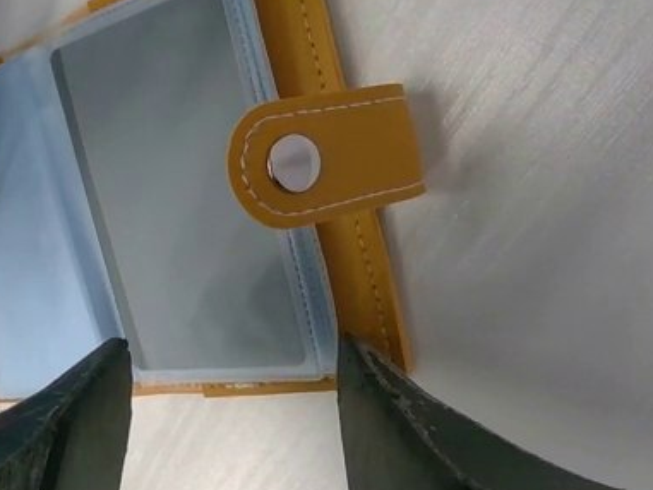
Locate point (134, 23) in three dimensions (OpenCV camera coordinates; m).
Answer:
(-0.044, -0.051, 0.151)

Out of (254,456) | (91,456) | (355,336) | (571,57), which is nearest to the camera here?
(91,456)

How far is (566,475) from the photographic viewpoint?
81 mm

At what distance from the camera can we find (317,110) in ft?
0.385

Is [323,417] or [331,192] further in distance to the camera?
[323,417]

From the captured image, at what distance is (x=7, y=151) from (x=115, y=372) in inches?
3.73

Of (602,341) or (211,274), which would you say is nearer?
(602,341)

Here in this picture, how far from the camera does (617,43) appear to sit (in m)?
0.121

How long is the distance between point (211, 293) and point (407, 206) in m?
0.050

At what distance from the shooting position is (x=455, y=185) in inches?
5.45

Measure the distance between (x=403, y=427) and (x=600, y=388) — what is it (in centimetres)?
5.7

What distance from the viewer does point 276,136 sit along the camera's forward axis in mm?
113

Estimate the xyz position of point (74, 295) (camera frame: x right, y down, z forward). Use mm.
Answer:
(-71, 14, 182)

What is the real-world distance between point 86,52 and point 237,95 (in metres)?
0.044

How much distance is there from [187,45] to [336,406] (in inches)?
3.55

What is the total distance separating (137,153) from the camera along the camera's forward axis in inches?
6.20

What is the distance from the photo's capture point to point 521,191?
13.3 cm

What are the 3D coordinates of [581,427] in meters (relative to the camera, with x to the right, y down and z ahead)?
(0.050, 0.036, 0.138)

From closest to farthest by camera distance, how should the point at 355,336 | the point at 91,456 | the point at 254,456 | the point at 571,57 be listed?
1. the point at 91,456
2. the point at 571,57
3. the point at 355,336
4. the point at 254,456

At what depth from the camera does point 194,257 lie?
15.7 cm

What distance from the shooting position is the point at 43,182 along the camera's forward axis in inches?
7.08

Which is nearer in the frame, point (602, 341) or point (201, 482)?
point (602, 341)
